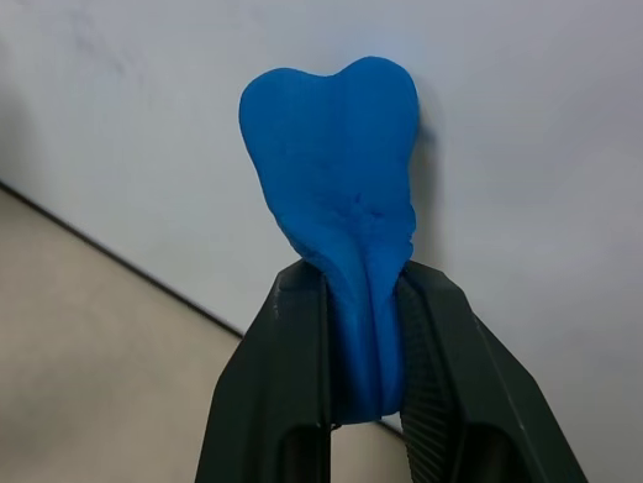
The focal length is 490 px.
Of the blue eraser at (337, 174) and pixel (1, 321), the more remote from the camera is pixel (1, 321).
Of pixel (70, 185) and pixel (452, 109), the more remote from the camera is pixel (70, 185).
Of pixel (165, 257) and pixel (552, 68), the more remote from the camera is pixel (165, 257).
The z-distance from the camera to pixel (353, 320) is 8cm.
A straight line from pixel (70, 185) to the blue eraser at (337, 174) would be 12cm long.
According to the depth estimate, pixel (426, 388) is 7cm from the camera.
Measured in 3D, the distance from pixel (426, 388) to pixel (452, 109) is 6cm.
